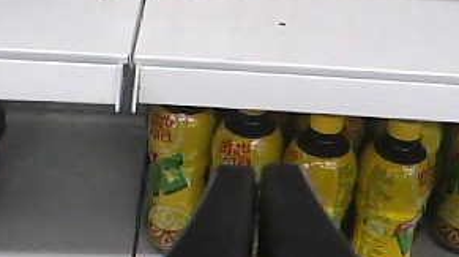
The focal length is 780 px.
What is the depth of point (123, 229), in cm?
82.3
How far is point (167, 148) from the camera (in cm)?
73.3
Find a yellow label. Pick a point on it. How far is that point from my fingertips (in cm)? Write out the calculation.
Where the fingertips would meet: at (259, 219), depth ≈ 12.0 cm
Yellow label: at (391, 189), depth ≈ 68.8 cm
Ahead = object depth − fingertip depth = 68.8 − 12.0 = 56.8 cm
Right of the fingertips ≈ 11.7 cm
Down from the fingertips ≈ 11.5 cm
Distance = √(ahead² + right² + down²) = √(56.8² + 11.7² + 11.5²) = 59.1 cm
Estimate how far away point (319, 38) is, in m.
0.606
